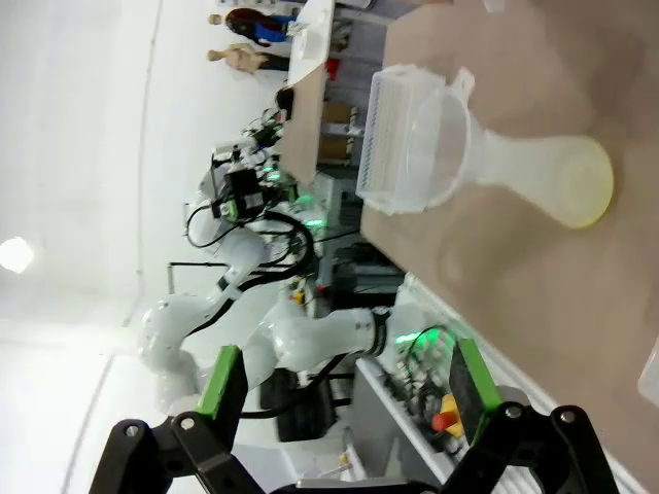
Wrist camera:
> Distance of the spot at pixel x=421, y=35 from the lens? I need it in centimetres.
71.1 centimetres
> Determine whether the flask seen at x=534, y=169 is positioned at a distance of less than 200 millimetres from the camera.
No
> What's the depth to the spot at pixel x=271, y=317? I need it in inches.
34.8 inches
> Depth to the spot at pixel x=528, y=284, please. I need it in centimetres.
45.0 centimetres
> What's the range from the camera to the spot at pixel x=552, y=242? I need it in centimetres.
41.3 centimetres
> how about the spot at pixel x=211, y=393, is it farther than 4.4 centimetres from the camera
Yes
